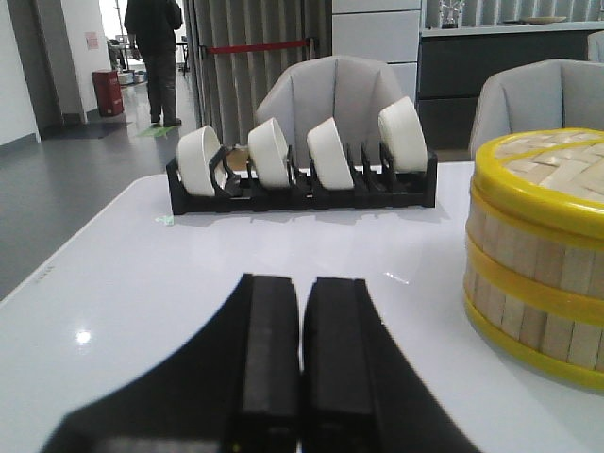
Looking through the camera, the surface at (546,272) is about 34.2 centimeters away.
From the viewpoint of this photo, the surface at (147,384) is 7.3 centimeters away.
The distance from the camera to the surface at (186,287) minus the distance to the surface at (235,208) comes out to -19.8 centimeters.
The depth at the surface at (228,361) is 8.1 centimeters.
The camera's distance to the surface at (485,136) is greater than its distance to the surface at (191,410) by 94.0 centimeters.
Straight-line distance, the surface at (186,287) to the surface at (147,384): 46.4 centimeters.
